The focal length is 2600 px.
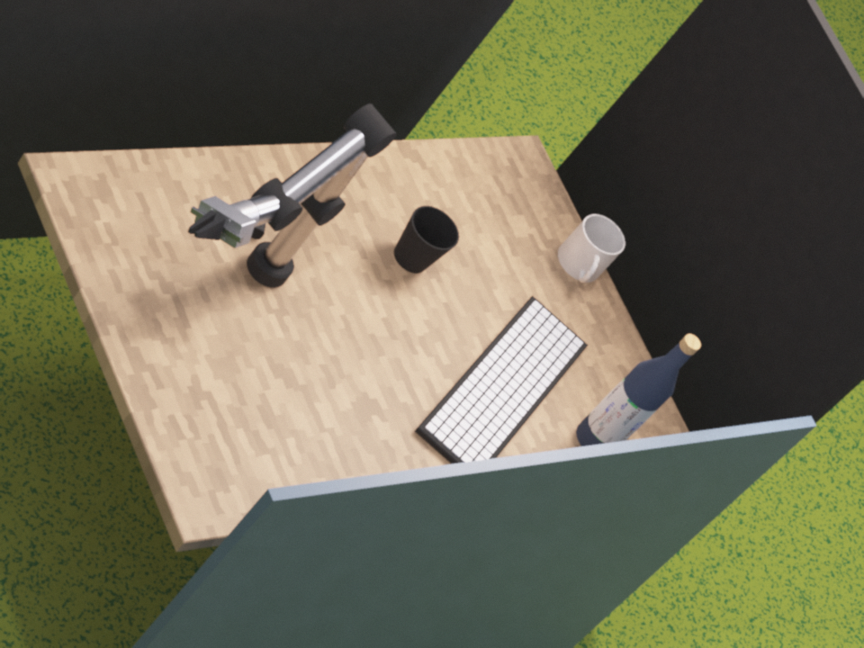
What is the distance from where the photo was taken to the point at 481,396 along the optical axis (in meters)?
4.321

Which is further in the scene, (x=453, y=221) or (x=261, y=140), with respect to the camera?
(x=261, y=140)

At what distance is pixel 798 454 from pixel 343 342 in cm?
166.8

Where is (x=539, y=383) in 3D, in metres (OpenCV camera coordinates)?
(0.182, 0.101, 4.403)

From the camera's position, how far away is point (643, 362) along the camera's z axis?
4287 millimetres

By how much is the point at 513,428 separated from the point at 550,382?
143 mm

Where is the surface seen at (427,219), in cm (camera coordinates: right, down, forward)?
(-0.7, -17.8, 442.8)

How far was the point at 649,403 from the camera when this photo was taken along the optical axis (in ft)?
14.037

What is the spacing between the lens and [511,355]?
440.8 cm

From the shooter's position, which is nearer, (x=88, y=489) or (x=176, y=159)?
(x=176, y=159)

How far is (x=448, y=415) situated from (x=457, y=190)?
20.59 inches

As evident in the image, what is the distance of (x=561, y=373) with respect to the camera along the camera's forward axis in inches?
175.10

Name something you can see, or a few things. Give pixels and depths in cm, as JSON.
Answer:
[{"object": "cup", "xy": [426, 239], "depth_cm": 445.3}, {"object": "bottle", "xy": [635, 397], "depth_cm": 427.9}]

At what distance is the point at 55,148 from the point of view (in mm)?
4644

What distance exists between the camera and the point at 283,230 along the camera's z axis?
13.705 feet

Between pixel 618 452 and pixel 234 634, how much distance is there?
26.05 inches

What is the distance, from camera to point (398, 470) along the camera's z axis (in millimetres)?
4152

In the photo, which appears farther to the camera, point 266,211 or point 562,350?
point 562,350
